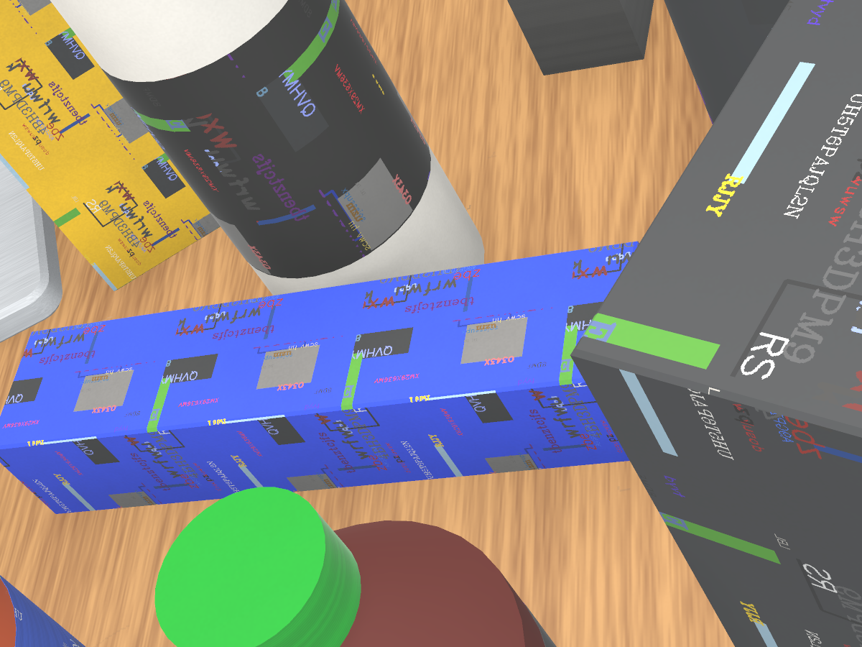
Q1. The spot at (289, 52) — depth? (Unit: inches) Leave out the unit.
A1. 14.9

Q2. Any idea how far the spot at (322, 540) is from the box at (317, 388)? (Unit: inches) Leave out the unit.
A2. 6.3

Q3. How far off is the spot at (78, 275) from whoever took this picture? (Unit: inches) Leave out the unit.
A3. 21.0

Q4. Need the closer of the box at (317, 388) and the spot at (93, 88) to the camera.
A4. box at (317, 388)

